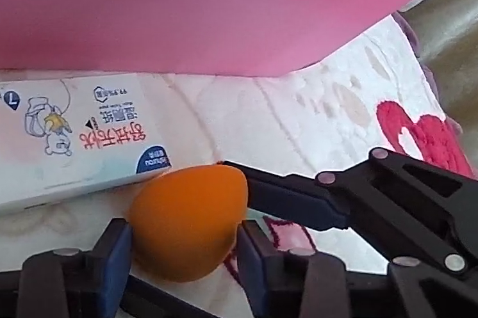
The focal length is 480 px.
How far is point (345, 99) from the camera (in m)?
0.334
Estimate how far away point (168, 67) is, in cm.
22.3
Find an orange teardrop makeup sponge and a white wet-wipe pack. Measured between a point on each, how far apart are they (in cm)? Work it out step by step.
Orange teardrop makeup sponge: at (184, 217), depth ~ 15.2 cm
White wet-wipe pack: at (24, 144), depth ~ 14.5 cm
Difference across the image ~ 5.6 cm
Depth difference = 15.2 - 14.5 = 0.7 cm
Total distance = sqrt(difference across the image**2 + depth difference**2) = sqrt(5.6**2 + 0.7**2) = 5.6 cm
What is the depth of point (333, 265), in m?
0.096
